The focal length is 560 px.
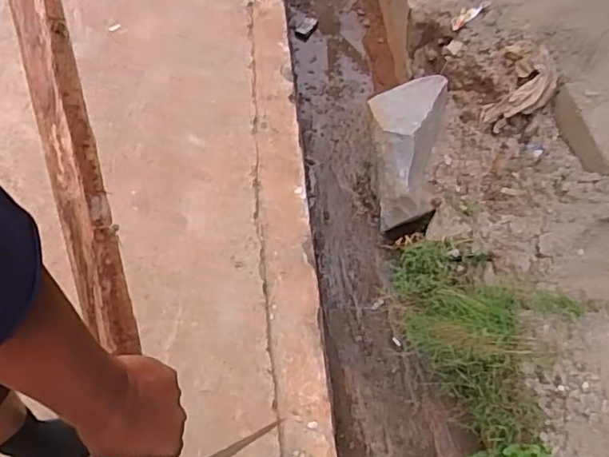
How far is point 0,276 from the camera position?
318mm

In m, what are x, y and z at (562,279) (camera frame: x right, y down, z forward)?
(0.666, 0.131, 1.447)

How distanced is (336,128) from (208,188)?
0.874m

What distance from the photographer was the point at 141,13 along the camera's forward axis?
202.0 cm

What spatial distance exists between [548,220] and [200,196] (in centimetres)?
94.0

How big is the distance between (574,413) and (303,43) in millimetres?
1890

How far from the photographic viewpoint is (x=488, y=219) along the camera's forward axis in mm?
1626

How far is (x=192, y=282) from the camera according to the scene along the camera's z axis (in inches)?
52.08

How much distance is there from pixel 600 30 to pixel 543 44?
16.4cm

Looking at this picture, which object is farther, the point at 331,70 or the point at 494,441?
the point at 331,70

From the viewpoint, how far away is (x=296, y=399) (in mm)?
1191

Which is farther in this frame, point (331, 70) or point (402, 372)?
point (331, 70)

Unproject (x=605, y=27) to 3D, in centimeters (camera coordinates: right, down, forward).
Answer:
(91.0, -60.8, 169.2)

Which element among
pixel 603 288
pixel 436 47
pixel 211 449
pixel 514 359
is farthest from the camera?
pixel 436 47

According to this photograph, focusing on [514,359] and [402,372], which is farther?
[402,372]

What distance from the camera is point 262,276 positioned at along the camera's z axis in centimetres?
133.8

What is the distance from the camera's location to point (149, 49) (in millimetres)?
1889

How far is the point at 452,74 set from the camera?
189.8 centimetres

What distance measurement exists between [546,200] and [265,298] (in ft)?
2.726

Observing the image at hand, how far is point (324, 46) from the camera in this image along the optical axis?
2503mm

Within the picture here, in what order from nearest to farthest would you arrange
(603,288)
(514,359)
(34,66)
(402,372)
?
(34,66) < (514,359) < (603,288) < (402,372)

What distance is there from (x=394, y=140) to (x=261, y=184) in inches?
20.01

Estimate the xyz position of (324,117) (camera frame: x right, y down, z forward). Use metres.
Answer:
(0.079, -0.451, 2.264)
